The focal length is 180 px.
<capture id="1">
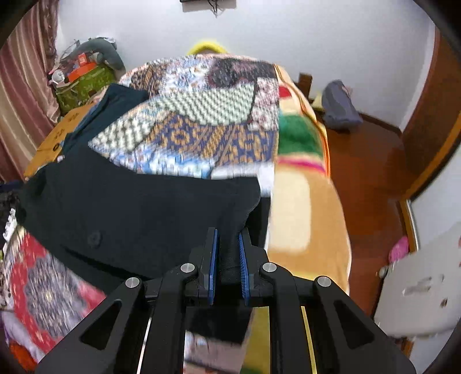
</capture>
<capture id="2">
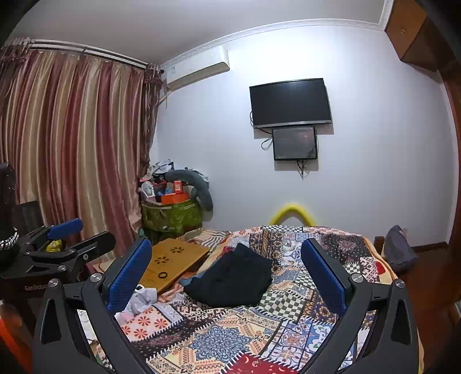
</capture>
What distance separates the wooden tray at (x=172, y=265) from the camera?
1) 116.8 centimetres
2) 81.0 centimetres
2
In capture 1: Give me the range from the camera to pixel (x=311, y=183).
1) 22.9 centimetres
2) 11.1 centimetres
1
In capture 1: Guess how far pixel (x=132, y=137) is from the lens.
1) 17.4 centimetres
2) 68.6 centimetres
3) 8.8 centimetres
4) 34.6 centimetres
4
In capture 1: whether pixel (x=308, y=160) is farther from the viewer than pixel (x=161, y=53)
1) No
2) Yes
1
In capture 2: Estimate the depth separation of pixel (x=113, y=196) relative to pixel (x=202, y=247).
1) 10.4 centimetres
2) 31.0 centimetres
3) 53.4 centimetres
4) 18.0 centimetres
3
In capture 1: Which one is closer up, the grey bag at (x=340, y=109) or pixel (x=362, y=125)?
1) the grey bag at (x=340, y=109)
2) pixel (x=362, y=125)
1
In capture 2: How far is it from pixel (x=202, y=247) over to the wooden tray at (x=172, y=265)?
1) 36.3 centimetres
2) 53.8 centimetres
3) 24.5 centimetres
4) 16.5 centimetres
3
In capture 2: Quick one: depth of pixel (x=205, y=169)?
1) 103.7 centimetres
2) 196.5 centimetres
2
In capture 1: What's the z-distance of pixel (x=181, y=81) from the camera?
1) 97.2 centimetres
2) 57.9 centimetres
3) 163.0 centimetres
2
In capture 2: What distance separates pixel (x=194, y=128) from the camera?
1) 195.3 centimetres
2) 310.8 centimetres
1
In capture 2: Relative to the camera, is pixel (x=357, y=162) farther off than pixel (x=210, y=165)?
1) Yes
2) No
2
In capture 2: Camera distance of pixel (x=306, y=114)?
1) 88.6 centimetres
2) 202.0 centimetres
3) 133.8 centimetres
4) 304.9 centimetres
3
